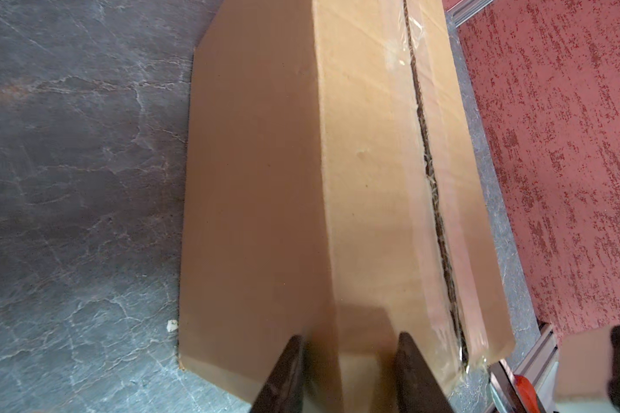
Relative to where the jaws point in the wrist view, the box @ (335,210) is 1.5 inches up.
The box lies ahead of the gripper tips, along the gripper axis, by 0.7 inches.
